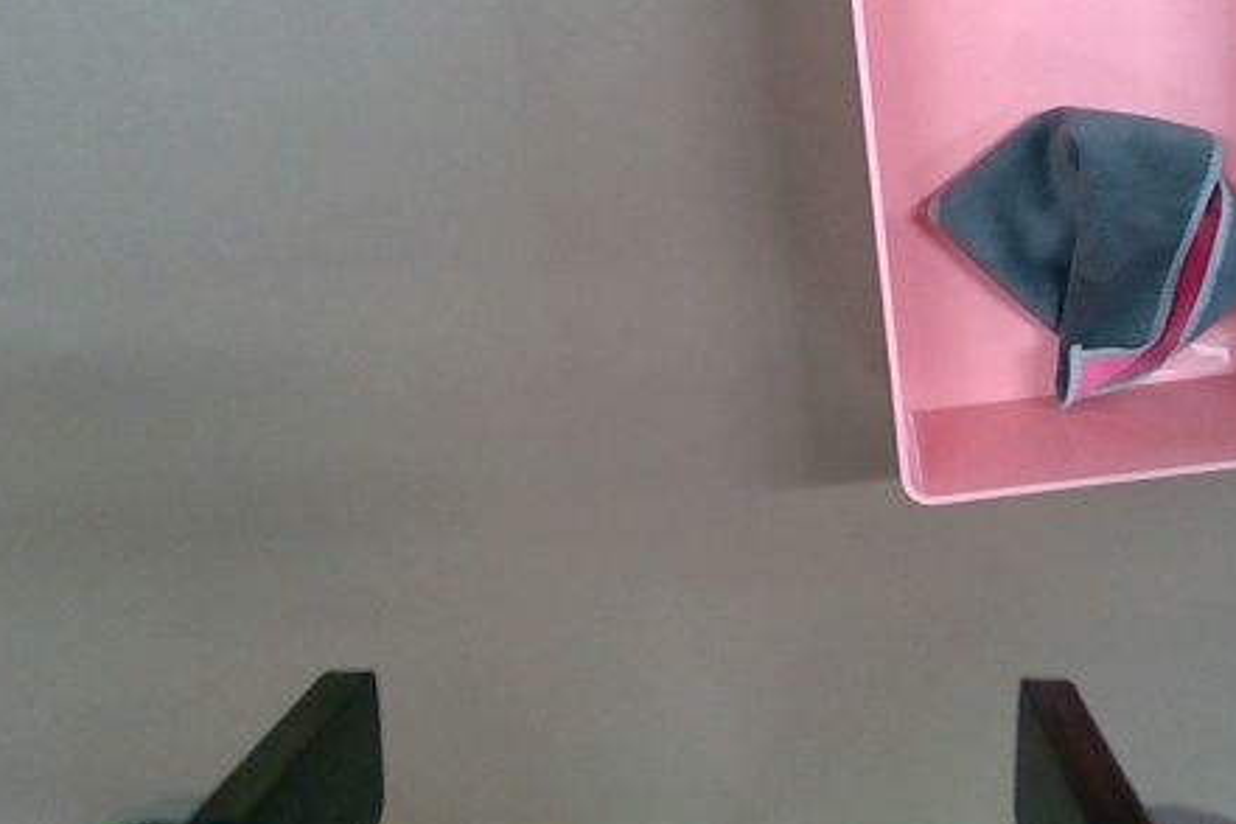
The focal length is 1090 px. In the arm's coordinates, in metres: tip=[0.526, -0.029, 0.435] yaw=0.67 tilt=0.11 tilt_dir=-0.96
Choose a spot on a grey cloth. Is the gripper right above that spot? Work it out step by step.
Grey cloth: at (1083, 208)
Where the gripper would land: (756, 237)
Offset right in the image ≈ 0.170 m
Offset up in the image ≈ 0.016 m
Image right, in the arm's axes = (cos(yaw), sin(yaw)) = (cos(0.67), sin(0.67)) = (0.784, 0.621)
Image up, in the arm's axes = (-sin(yaw), cos(yaw)) = (-0.621, 0.784)
Move = offset right × image right + offset up × image up = 0.170 × (0.784, 0.621) + 0.016 × (-0.621, 0.784) = (0.123, 0.118) m
Goal = tip + move = (0.526, -0.029) + (0.123, 0.118) = (0.649, 0.089) m
Length of the move = √(0.123² + 0.118²) = 0.170 m
Lined up (within 0.02 m)? 0.170 ≥ 0.02, so no
